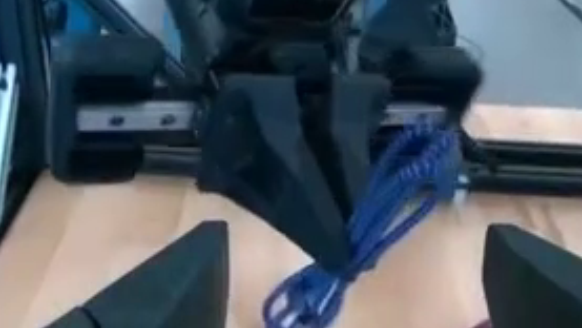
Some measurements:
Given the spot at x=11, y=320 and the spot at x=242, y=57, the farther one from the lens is the spot at x=11, y=320.
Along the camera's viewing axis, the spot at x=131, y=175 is 11 in out.
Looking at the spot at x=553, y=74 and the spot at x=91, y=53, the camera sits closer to the spot at x=91, y=53.
